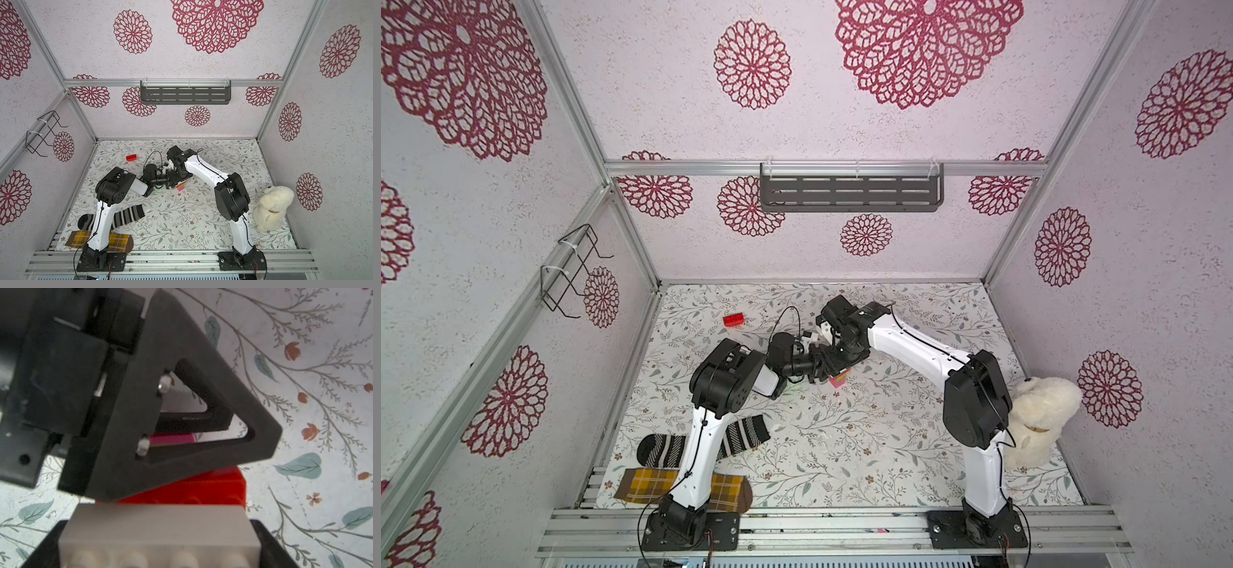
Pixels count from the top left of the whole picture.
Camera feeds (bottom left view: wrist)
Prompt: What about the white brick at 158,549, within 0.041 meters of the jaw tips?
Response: Yes

